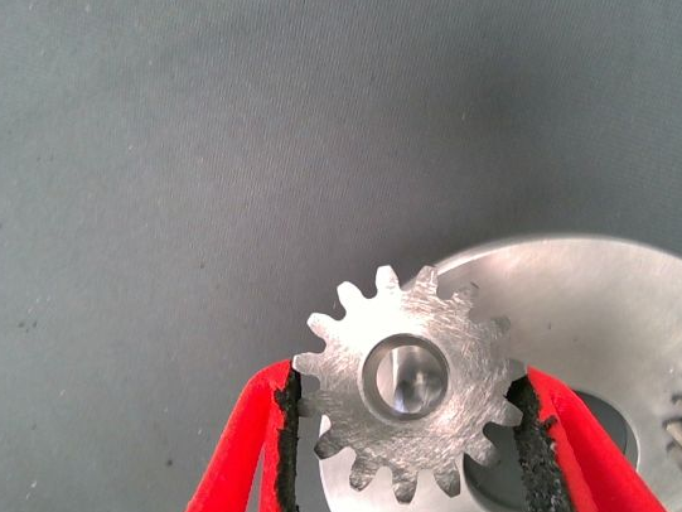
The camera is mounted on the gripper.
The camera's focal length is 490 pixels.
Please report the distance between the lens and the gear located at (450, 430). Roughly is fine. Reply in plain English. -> In camera coordinates, the gear located at (450, 430) has a depth of 0.08 metres.
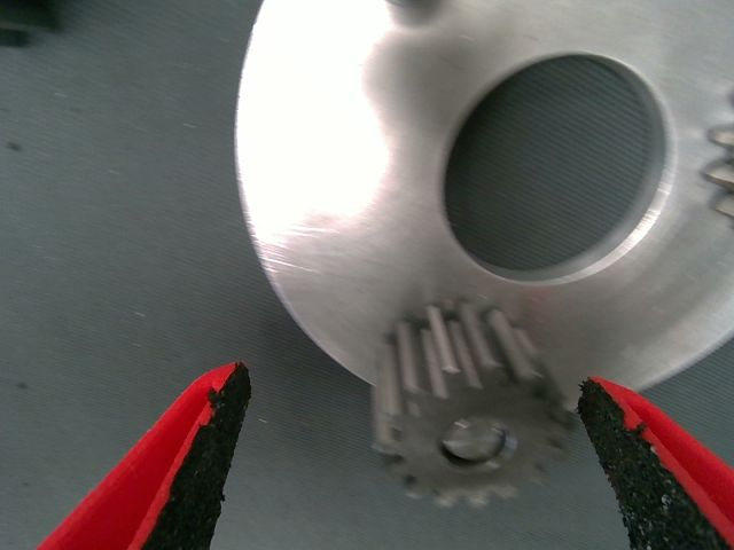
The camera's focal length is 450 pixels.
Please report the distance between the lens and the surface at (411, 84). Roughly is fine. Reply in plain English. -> In camera coordinates, the surface at (411, 84) has a depth of 0.09 metres.
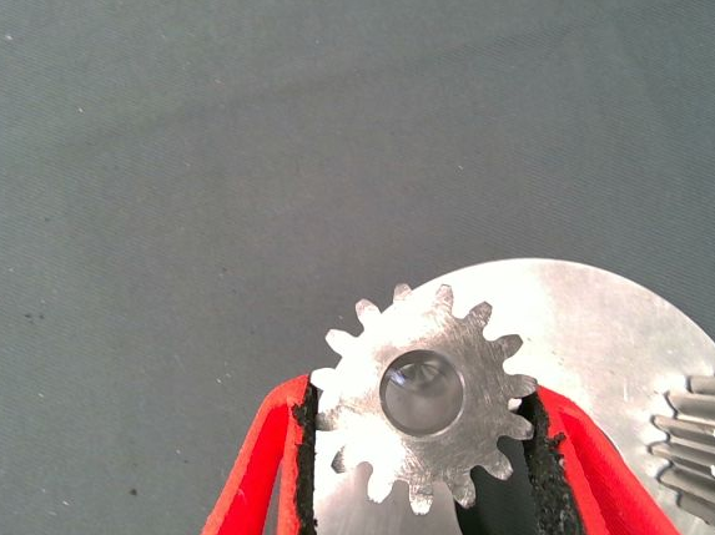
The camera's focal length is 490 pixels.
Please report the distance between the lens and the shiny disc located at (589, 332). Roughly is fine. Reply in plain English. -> In camera coordinates, the shiny disc located at (589, 332) has a depth of 0.14 metres.
